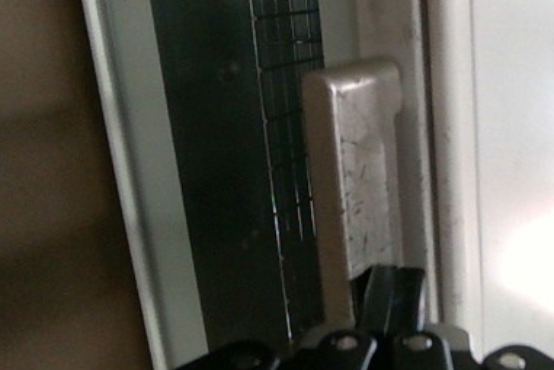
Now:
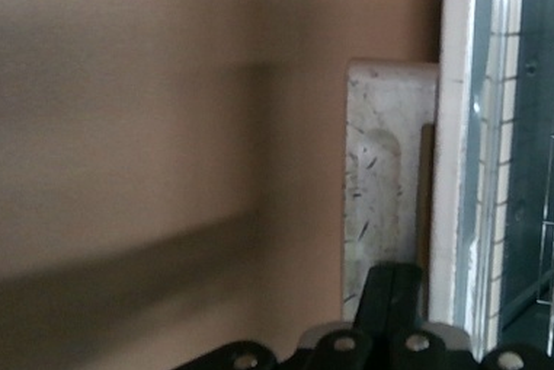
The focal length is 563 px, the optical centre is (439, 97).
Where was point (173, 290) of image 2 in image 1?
out of view
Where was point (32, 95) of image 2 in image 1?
out of view
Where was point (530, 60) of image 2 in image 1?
[190, 68]
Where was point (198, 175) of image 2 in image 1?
out of view
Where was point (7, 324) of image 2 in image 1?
out of view
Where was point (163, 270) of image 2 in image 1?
out of view
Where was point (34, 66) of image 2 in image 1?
out of view
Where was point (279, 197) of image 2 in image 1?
out of view
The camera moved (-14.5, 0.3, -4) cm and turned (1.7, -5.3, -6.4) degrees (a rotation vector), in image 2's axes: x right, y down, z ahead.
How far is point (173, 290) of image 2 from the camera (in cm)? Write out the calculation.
In image 1: out of view, so can't triangulate
Depth ~ 20.7 cm
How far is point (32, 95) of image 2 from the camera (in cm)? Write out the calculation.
In image 1: out of view, so can't triangulate
Depth ~ 16.1 cm
